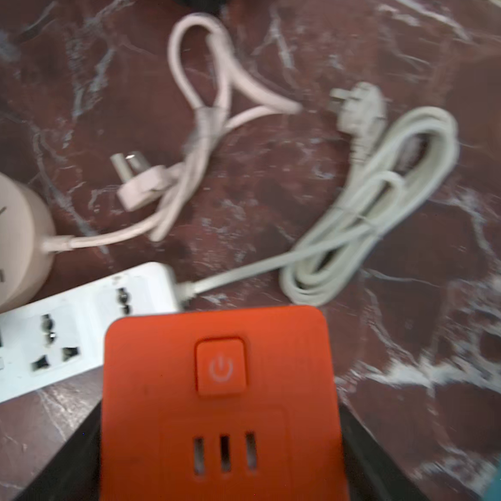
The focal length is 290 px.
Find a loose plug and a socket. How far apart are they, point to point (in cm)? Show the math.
Loose plug: pixel (141, 186), depth ≈ 19.0 cm
Socket: pixel (217, 378), depth ≈ 7.1 cm
Gap across the image ≈ 8.2 cm
Depth gap = 19.0 - 7.1 = 11.9 cm
Total distance = √(gap across the image² + depth gap²) = √(8.2² + 11.9²) = 14.5 cm
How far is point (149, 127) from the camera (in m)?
0.235
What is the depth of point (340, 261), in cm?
19.9
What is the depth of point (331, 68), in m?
0.248
